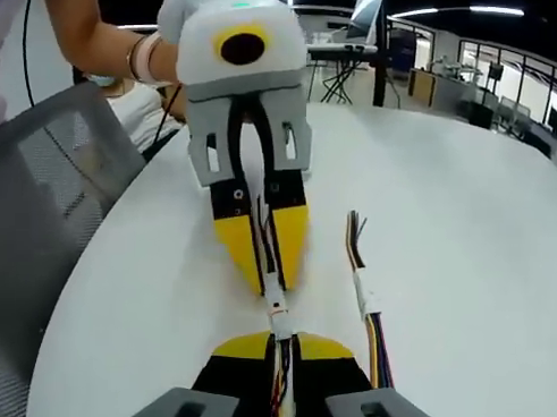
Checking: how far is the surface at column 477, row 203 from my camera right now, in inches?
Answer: 8.5in
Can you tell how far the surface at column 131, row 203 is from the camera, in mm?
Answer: 238mm
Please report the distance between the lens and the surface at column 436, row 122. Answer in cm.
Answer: 46.4cm
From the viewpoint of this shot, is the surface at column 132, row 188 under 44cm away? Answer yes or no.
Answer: yes
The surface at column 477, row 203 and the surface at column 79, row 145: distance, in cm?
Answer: 49.5cm
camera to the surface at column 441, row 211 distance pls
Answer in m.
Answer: 0.205m
